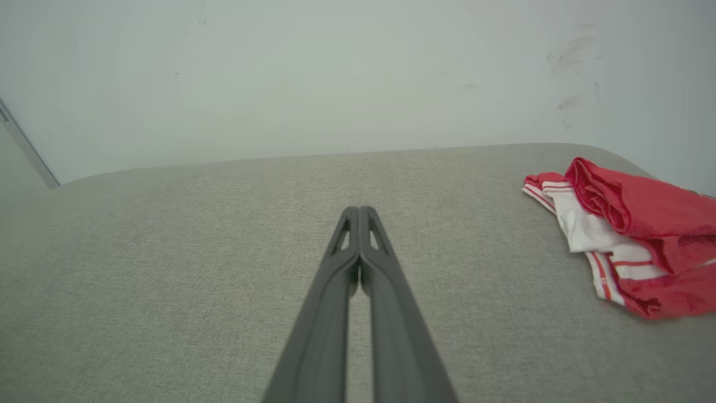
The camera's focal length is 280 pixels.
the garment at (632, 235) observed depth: 8.0 inches
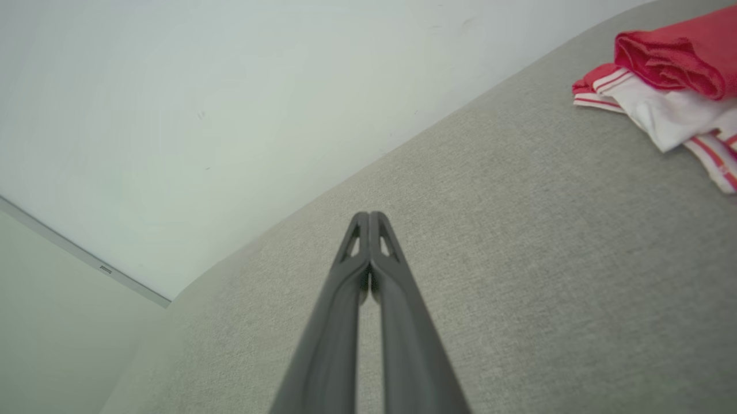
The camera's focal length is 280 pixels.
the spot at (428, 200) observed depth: 11.4 inches
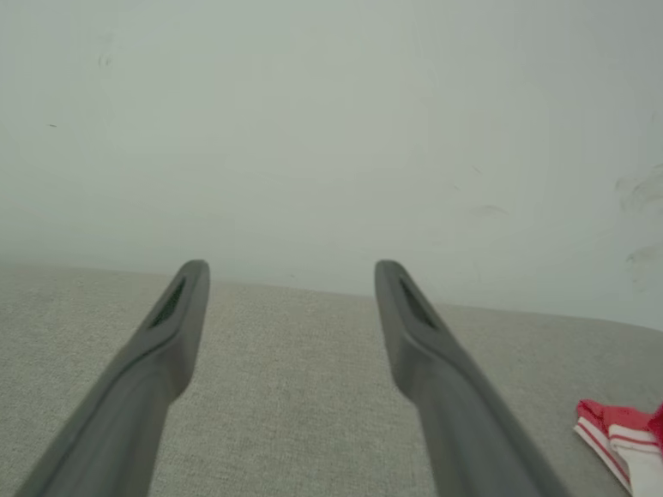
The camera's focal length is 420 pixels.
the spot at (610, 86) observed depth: 20.7 inches
